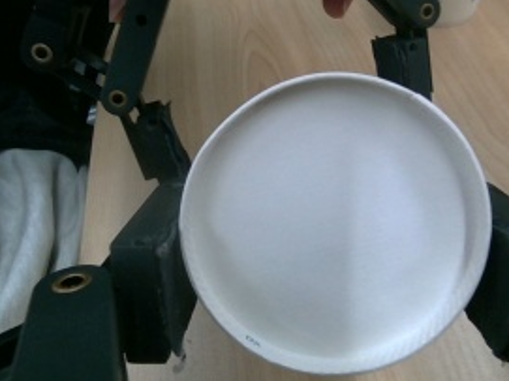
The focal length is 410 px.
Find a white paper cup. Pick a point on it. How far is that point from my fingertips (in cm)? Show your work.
Where the fingertips would meet: at (320, 211), depth ~ 11.2 cm
White paper cup: at (335, 222), depth ~ 7.6 cm
Forward = object depth - fingertip depth = 7.6 - 11.2 = -3.6 cm
Right of the fingertips ~ 0.0 cm
Down from the fingertips ~ -0.1 cm
Straight-line distance = sqrt(forward**2 + right**2 + down**2) = sqrt((-3.6)**2 + 0.0**2 + (-0.1)**2) = 3.6 cm
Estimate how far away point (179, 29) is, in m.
0.35
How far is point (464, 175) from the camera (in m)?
0.07
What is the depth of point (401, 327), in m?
0.07
